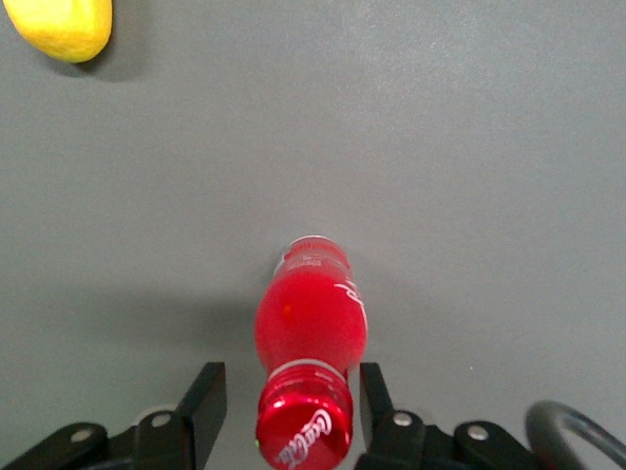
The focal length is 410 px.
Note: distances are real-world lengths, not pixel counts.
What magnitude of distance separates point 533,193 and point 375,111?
0.405ft

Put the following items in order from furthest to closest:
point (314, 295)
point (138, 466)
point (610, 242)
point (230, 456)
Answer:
point (230, 456)
point (610, 242)
point (314, 295)
point (138, 466)

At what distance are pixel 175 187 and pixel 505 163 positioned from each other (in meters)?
0.225

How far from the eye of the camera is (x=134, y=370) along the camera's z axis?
29.8cm

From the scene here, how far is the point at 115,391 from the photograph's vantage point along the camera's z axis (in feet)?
0.985

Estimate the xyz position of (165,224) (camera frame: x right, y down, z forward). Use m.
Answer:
(-0.102, -0.007, 0.281)

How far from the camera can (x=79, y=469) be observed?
0.307 ft

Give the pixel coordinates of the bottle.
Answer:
(309, 317)

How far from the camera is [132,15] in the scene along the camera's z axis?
0.852 feet

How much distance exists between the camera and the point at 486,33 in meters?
0.263

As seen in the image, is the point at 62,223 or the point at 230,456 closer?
the point at 62,223

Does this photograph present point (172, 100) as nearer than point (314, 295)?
No

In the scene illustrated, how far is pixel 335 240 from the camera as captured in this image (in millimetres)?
284

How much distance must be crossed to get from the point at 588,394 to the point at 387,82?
0.275 m

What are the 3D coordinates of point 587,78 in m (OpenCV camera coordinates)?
(0.181, -0.103, 0.268)

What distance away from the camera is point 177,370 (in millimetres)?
298

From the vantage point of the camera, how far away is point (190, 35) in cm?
26.2

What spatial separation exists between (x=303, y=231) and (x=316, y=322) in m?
0.140
